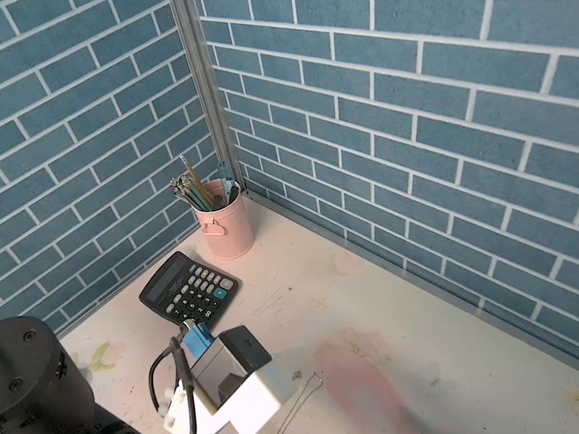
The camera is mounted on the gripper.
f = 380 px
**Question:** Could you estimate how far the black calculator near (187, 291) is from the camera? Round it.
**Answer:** Approx. 68 centimeters

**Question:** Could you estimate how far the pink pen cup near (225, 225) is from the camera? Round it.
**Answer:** Approx. 68 centimeters

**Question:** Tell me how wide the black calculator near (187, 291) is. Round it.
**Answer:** Approx. 15 centimeters

